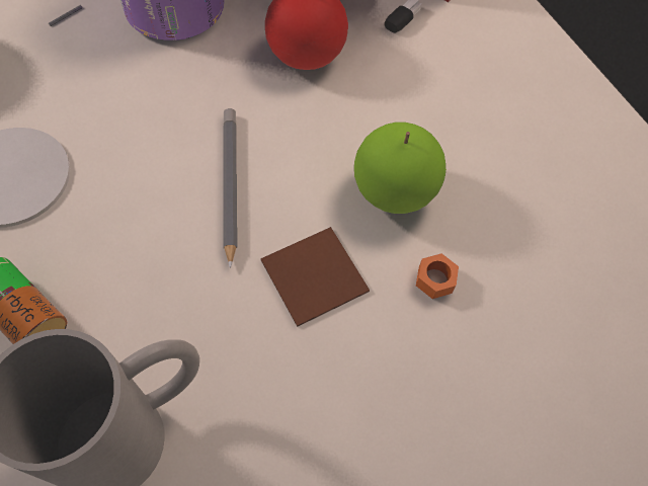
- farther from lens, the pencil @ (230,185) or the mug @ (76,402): the pencil
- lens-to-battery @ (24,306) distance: 39.2 centimeters
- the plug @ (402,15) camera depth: 55.3 centimeters
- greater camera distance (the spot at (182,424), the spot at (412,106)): the spot at (412,106)
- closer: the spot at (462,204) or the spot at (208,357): the spot at (208,357)
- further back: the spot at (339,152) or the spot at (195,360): the spot at (339,152)
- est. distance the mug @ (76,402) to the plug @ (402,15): 40.3 centimeters
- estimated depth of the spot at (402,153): 42.4 centimeters
